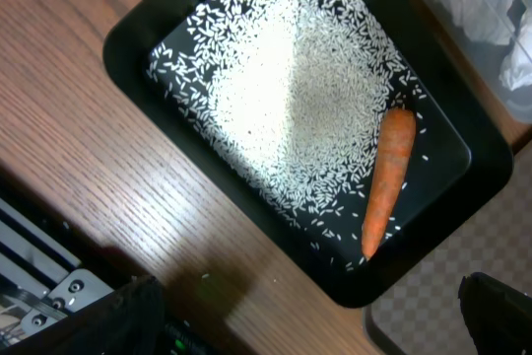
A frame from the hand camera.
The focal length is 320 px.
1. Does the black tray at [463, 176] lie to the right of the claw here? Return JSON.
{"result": true}
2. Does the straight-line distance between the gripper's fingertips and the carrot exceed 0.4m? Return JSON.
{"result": false}
